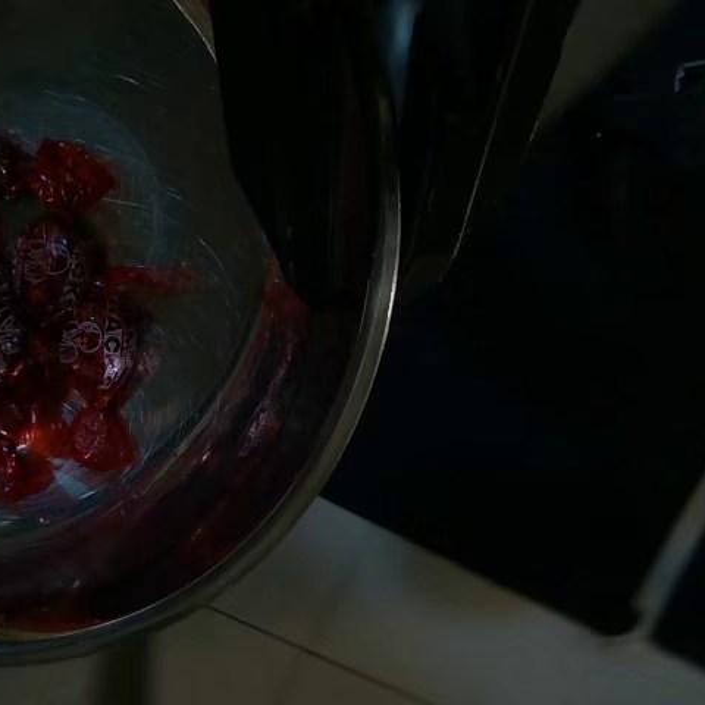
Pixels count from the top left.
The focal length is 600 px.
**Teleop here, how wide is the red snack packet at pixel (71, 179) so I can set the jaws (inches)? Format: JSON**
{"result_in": 0.7}

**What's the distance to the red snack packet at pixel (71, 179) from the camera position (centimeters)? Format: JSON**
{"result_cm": 14.1}

